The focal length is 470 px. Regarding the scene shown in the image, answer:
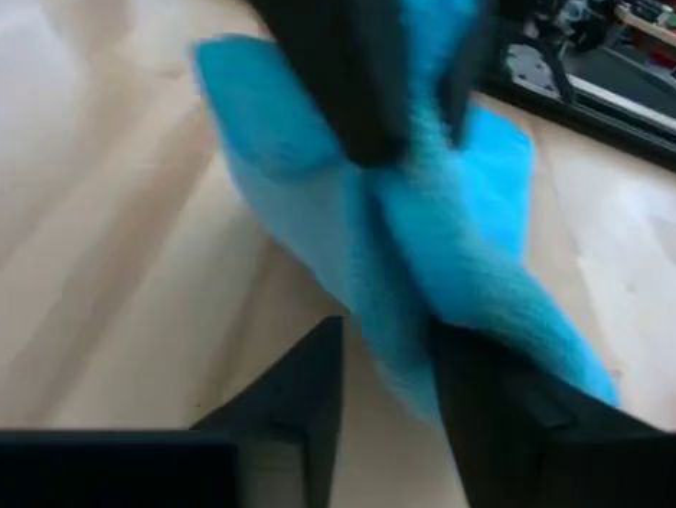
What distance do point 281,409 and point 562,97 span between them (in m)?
0.49

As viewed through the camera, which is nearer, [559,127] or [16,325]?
[16,325]

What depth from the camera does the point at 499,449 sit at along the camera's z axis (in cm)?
7.1

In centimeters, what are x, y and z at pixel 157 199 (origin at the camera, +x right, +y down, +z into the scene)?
(-8.4, -2.5, 21.7)

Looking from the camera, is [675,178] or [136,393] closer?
[136,393]

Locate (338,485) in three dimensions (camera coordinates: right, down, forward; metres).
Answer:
(0.000, 0.077, 0.155)

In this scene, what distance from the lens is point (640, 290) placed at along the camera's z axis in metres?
0.30

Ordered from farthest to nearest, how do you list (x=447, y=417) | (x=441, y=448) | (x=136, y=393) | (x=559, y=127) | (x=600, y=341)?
1. (x=559, y=127)
2. (x=600, y=341)
3. (x=441, y=448)
4. (x=136, y=393)
5. (x=447, y=417)

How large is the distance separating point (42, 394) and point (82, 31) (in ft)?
0.82

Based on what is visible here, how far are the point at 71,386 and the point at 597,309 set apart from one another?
26.8 centimetres

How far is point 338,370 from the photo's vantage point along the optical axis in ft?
0.28

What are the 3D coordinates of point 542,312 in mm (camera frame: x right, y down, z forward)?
(35, 10, 79)

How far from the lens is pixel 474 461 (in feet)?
0.26

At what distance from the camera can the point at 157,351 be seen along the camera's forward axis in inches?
6.58

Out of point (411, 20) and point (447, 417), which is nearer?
point (411, 20)

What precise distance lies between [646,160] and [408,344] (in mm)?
503

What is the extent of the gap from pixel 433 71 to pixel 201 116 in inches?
9.21

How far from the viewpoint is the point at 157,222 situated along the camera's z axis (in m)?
0.21

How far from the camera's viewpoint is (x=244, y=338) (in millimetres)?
182

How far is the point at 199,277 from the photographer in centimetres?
19.5

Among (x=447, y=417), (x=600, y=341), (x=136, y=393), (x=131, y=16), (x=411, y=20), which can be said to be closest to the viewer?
(x=411, y=20)

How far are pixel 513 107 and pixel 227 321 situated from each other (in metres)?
0.39

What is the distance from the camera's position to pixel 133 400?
15.3 centimetres
